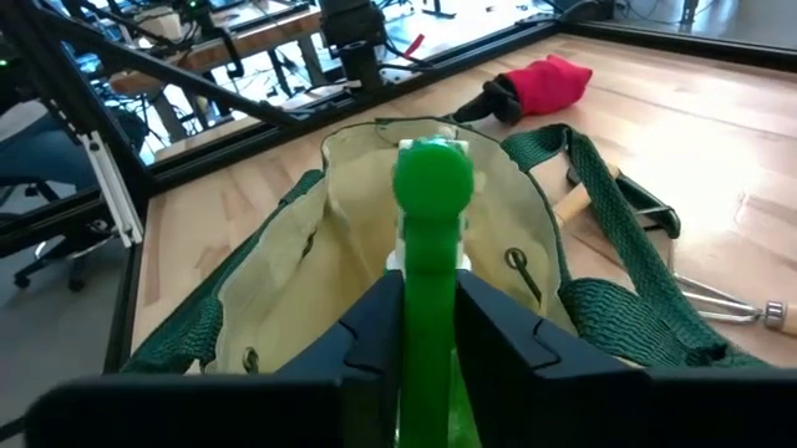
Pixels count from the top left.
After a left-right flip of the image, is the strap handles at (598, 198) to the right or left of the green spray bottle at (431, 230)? Left
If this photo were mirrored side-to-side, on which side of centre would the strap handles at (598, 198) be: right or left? Left
